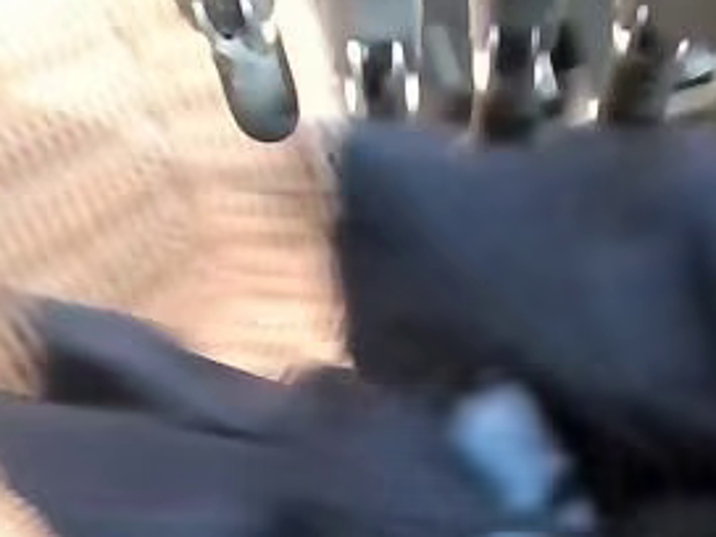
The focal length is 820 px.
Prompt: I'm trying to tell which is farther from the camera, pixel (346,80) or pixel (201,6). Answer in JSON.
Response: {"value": "pixel (346,80)"}

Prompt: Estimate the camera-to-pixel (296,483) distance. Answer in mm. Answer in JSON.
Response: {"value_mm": 211}

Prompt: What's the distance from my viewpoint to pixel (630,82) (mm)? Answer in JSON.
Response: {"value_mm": 144}

